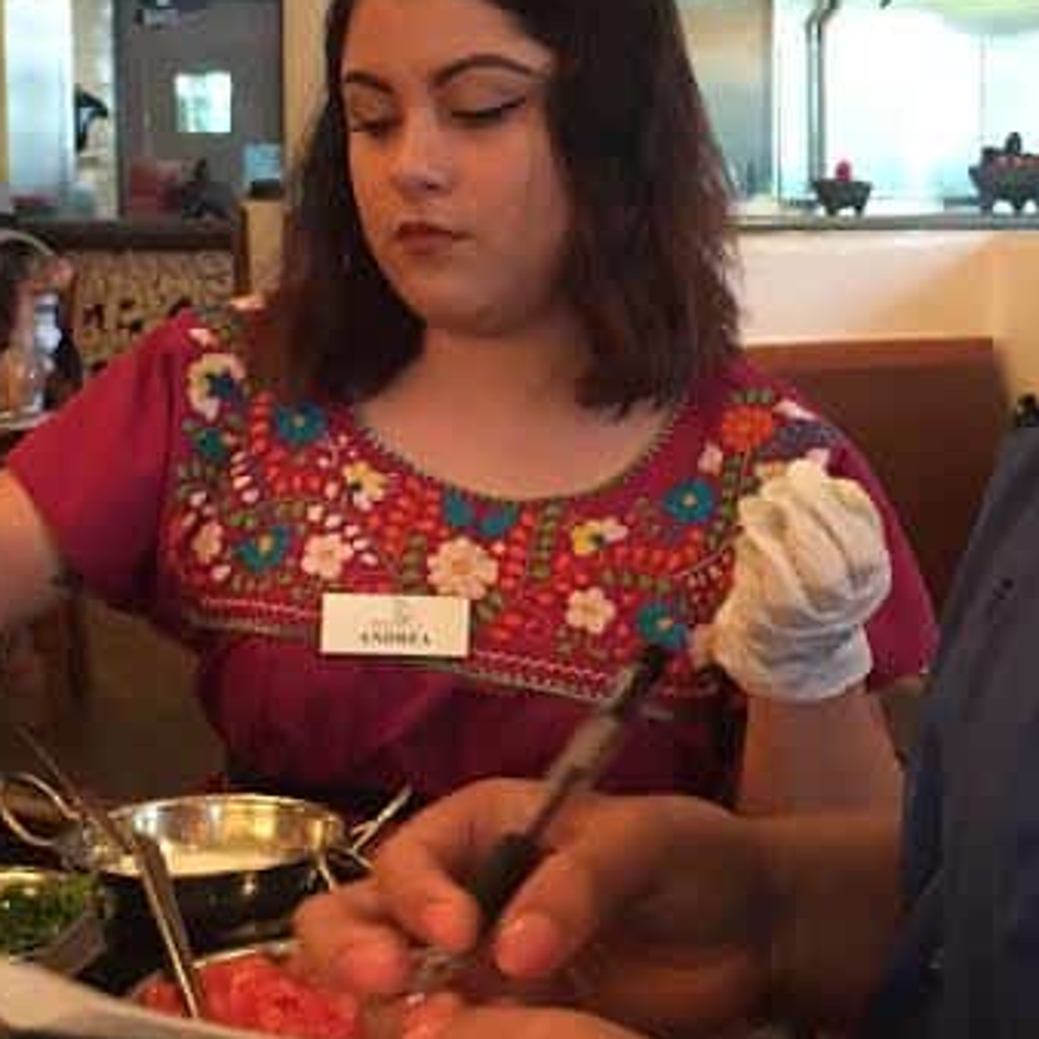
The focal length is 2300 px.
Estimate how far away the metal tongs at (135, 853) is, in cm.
125.5
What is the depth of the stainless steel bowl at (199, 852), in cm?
149.7
